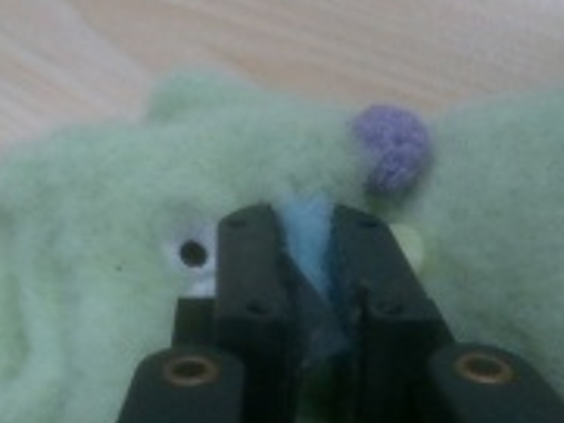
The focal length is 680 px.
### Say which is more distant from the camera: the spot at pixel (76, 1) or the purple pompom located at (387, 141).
The farther one is the spot at pixel (76, 1).

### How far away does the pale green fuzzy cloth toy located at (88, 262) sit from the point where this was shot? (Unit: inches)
Approximately 4.5 in.

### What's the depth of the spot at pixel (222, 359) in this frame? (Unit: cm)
It's 7.2 cm away.

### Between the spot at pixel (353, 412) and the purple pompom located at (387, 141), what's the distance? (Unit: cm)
It comes to 4.6 cm.

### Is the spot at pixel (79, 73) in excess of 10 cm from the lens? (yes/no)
Yes.

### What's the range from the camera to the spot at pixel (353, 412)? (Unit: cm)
Depth: 7.8 cm.

